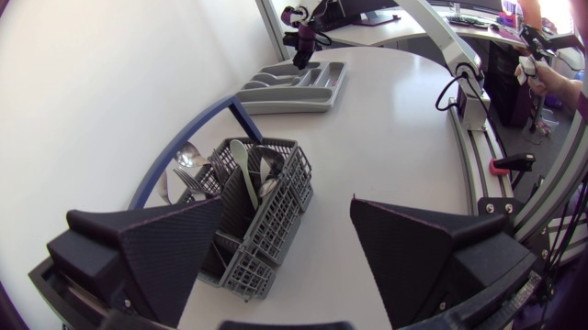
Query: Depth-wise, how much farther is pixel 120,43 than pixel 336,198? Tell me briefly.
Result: Approximately 0.146 m.
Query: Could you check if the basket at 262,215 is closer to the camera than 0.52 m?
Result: yep
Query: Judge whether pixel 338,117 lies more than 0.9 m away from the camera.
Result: nope
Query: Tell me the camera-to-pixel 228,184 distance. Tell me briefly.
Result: It's about 0.279 m away.
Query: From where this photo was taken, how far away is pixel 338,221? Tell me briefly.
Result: 0.308 m or so.
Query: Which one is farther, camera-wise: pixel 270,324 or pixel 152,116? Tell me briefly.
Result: Pixel 152,116.
